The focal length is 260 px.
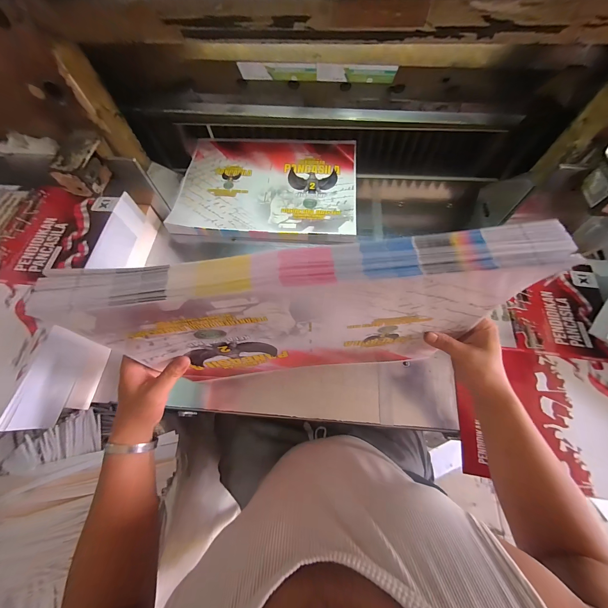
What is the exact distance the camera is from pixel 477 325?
36.1 cm

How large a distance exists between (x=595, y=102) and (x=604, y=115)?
0.101 ft

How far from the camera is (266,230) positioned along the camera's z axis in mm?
610

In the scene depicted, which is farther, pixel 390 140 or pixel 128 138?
pixel 390 140

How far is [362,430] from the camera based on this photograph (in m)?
0.538

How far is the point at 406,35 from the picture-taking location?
13.65 inches

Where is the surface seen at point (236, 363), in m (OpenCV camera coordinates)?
(-0.103, 0.091, 0.405)

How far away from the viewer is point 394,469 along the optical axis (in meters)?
0.320

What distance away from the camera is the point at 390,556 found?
0.654 ft

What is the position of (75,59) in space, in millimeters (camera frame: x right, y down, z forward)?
(-360, -385, 414)

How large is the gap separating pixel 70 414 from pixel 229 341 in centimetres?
46.5

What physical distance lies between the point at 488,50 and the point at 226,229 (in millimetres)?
548

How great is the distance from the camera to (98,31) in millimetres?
343

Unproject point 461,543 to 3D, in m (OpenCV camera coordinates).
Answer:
(0.123, 0.188, 0.206)

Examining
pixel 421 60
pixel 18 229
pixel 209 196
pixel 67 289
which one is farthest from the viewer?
pixel 209 196

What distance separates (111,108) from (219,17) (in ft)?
0.958

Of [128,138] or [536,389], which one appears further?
[128,138]

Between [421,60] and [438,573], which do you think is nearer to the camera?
[438,573]

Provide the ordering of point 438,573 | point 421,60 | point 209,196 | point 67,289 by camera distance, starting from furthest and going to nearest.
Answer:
point 209,196
point 421,60
point 67,289
point 438,573

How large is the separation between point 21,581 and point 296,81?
3.044 ft

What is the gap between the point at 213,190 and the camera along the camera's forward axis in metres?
0.654

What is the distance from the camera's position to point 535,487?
315mm

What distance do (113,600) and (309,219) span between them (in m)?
0.652
